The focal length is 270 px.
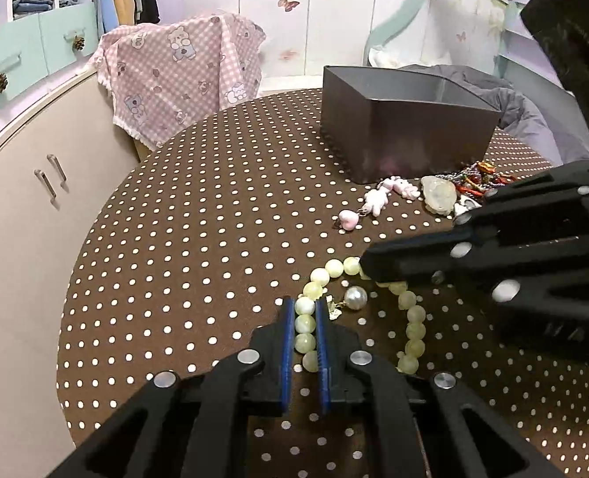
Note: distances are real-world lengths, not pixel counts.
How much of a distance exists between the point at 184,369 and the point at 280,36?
1684 mm

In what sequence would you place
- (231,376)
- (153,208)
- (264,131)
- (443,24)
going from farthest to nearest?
(443,24), (264,131), (153,208), (231,376)

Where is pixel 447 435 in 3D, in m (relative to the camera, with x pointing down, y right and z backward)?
(0.044, 0.034, -0.042)

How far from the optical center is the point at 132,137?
36.55 inches

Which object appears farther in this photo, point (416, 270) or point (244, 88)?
point (244, 88)

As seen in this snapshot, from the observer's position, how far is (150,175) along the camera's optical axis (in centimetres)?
20.8

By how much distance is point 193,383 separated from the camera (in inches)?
2.61

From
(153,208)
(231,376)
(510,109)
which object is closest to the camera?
(231,376)

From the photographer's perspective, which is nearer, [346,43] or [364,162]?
[364,162]

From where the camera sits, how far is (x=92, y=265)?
14.5cm

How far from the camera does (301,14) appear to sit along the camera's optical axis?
3.808 feet

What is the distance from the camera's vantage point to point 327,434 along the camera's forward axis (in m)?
0.089

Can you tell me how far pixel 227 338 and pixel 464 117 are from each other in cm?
22.2

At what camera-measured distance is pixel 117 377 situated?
3.93 inches

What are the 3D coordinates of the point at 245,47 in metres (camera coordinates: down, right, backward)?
(-0.868, -0.231, -1.001)

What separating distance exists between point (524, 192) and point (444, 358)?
86mm

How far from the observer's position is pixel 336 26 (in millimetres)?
1229

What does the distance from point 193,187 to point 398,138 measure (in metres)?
0.155

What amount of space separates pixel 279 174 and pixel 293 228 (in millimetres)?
58

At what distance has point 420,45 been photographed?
1304 millimetres

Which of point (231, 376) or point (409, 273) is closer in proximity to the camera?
point (231, 376)

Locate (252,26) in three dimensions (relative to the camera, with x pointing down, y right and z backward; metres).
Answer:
(-1.043, -0.217, -1.023)

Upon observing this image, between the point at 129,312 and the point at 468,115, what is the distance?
0.267 meters
